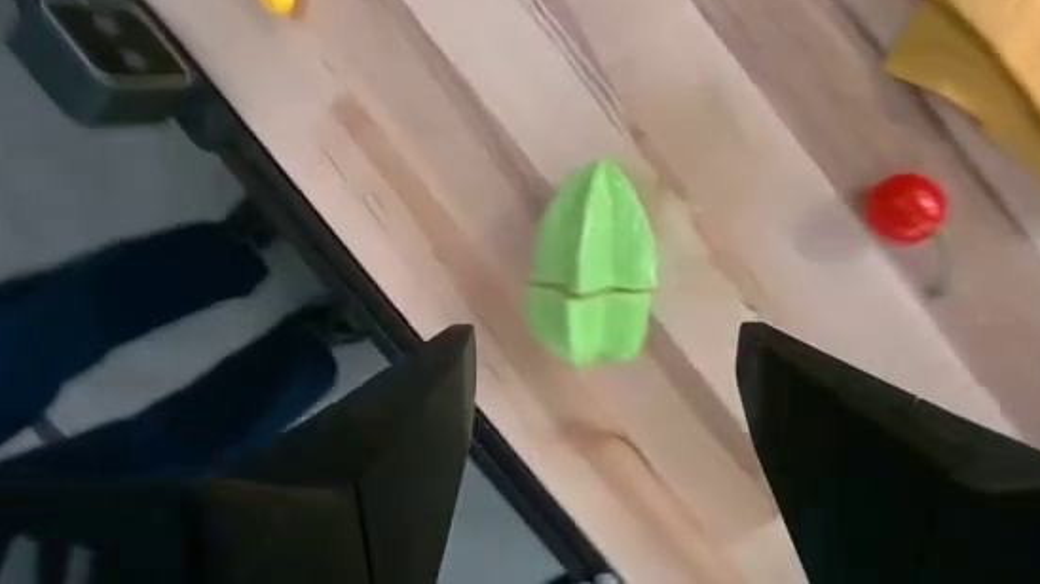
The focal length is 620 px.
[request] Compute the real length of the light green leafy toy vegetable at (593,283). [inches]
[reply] 3.1
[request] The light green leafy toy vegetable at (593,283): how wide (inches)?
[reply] 1.8
